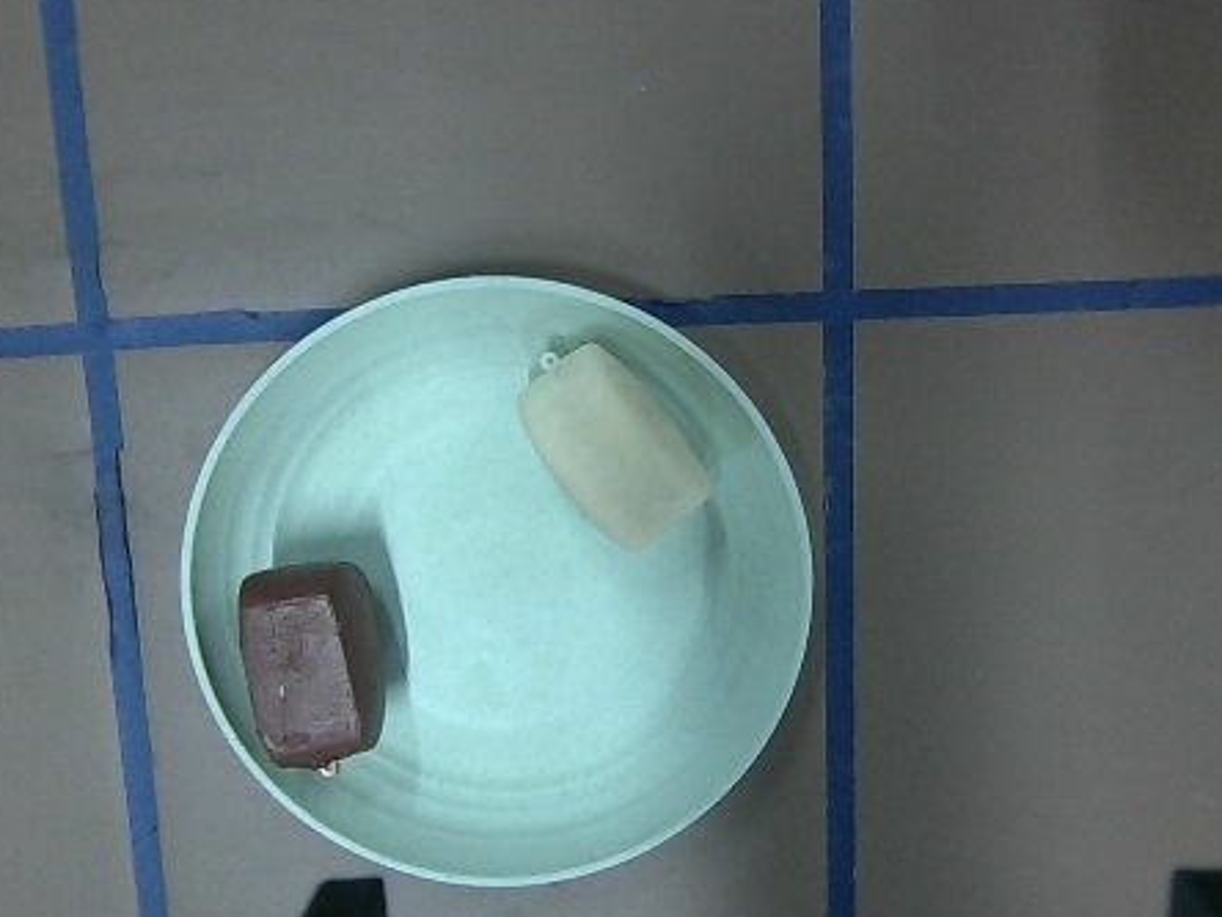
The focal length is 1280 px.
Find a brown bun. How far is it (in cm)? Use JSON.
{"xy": [315, 659], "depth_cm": 38.8}
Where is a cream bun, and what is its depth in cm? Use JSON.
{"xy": [612, 444], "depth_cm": 39.0}
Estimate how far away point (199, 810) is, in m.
0.44
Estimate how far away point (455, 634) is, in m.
0.43
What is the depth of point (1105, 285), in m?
0.42
